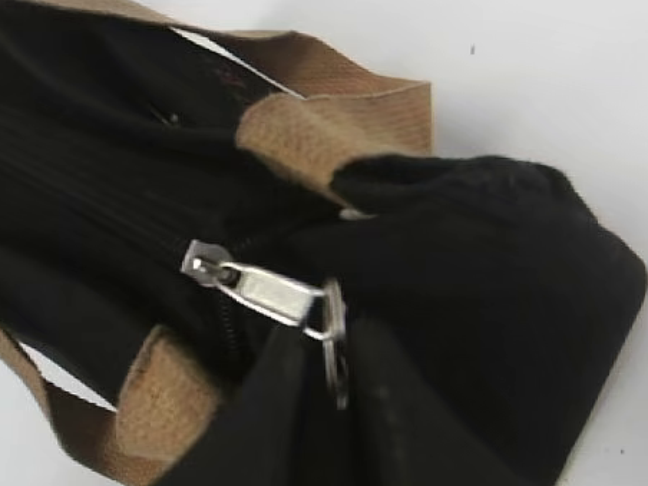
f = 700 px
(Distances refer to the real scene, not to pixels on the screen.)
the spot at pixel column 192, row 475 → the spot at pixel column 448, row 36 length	0.304 meters
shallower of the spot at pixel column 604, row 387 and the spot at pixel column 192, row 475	the spot at pixel column 192, row 475
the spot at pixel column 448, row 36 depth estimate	0.342 meters
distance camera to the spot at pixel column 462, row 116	0.331 meters
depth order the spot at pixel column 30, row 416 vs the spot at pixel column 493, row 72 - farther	the spot at pixel column 30, row 416
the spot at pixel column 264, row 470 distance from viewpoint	0.076 meters
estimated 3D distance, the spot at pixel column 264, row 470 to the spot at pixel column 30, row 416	0.350 meters
